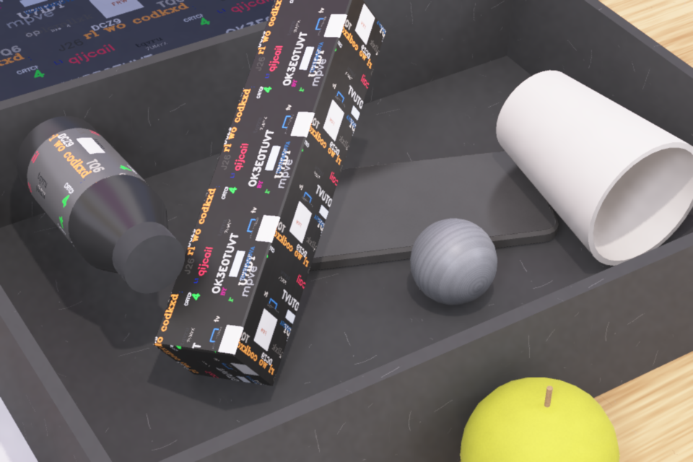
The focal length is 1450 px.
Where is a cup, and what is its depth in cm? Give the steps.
Position in the image: (590, 158)
Opposite edges: (536, 74), (671, 235)
Apparent size = √((671 − 536)² + (235 − 74)²) = 210 px
Physical size ≈ 11.0 cm
Depth = focal length × physical size / apparent size = 1450 × 11.0 / 210 = 76.0 cm
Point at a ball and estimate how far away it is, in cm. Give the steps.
Position in the image: (453, 261)
Opposite edges: (415, 242), (492, 281)
Apparent size = √((492 − 415)² + (281 − 242)²) = 86 px
Physical size ≈ 4.2 cm
Depth = focal length × physical size / apparent size = 1450 × 4.2 / 86 = 70.8 cm
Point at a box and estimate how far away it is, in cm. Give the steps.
Position in the image: (271, 191)
Opposite edges: (215, 167), (330, 203)
Apparent size = √((330 − 215)² + (203 − 167)²) = 121 px
Physical size ≈ 5.7 cm
Depth = focal length × physical size / apparent size = 1450 × 5.7 / 121 = 68.3 cm
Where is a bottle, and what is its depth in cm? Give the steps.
Position in the image: (100, 203)
Opposite edges: (66, 237), (138, 174)
Apparent size = √((138 − 66)² + (237 − 174)²) = 96 px
Physical size ≈ 4.4 cm
Depth = focal length × physical size / apparent size = 1450 × 4.4 / 96 = 66.5 cm
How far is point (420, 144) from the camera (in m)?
0.825
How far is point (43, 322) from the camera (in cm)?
70.8
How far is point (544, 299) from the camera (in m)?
0.621
